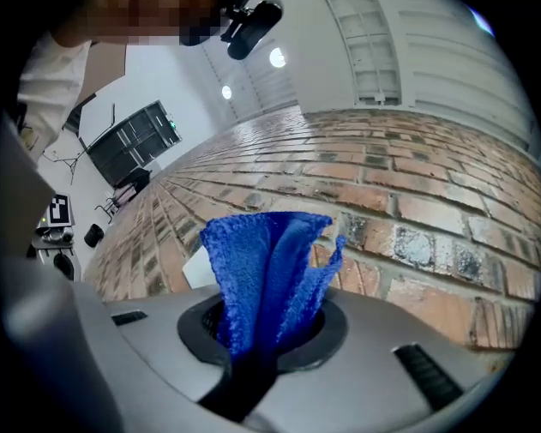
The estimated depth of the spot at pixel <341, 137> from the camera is 32 cm.
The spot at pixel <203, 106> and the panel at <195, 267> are 483 cm apart.
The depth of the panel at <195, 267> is 17 cm.
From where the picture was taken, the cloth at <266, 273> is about 8 cm away.
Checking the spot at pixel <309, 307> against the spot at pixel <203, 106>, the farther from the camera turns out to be the spot at pixel <203, 106>.
